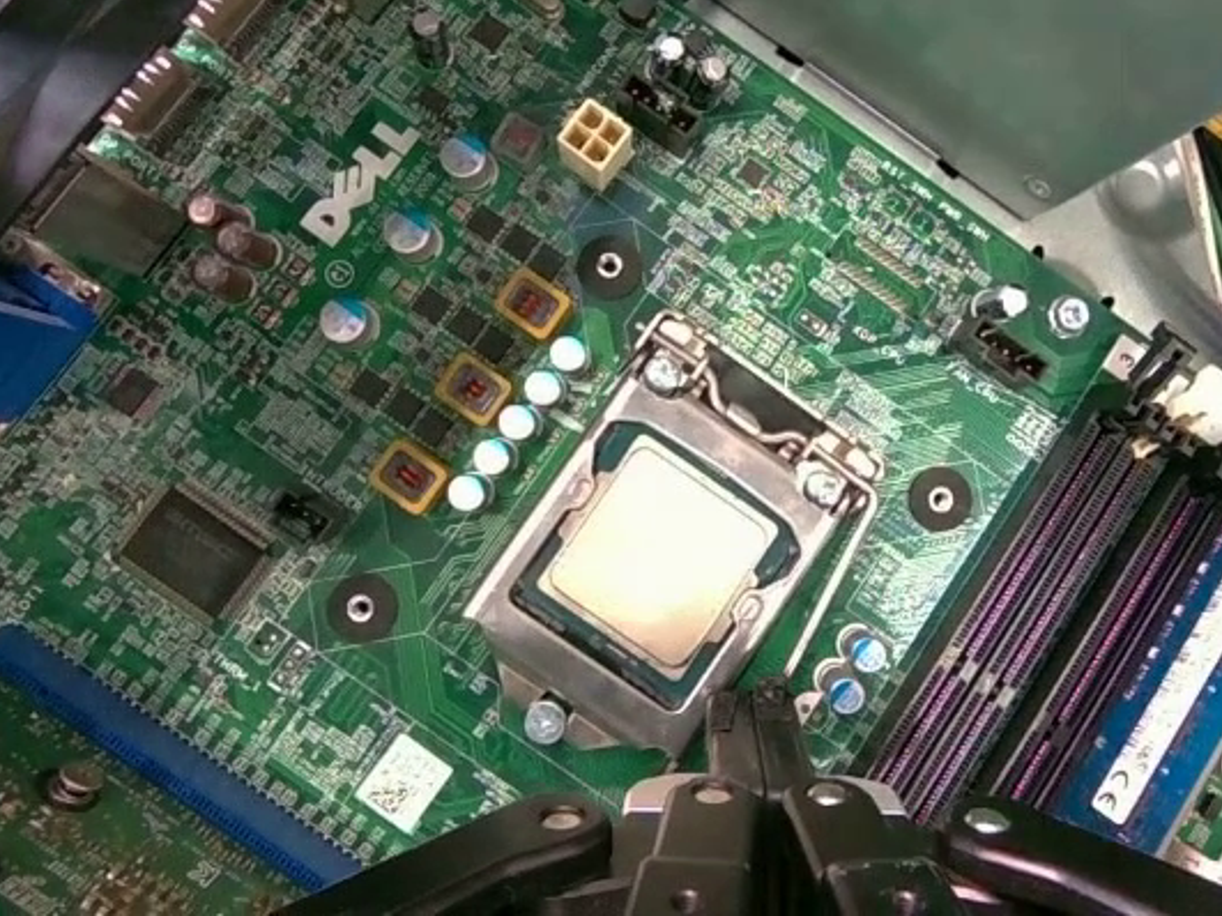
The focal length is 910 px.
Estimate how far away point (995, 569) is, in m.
0.166
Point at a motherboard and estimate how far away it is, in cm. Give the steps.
Location: (505, 385)
Endpoints: (247, 786), (742, 48)
Size in pixels = sqrt((742 - 247)^2 + (786 - 48)^2) = 889 px
Actual size ≈ 16.0 cm
Depth = focal length * actual size / size in pixels = 910 * 16.0 / 889 = 16.4 cm
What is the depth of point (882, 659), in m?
0.163
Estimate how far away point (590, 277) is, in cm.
16.9
